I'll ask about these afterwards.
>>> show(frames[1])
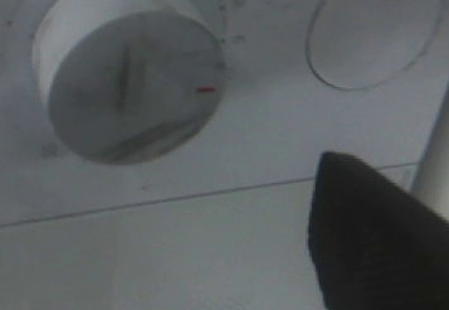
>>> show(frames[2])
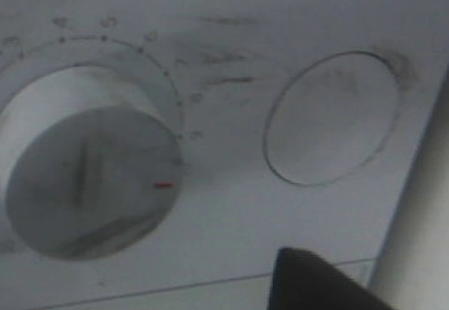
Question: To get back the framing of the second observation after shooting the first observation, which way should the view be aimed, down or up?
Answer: up

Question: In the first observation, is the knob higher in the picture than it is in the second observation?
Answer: yes

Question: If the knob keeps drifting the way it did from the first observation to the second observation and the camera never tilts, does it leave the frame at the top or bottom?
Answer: bottom

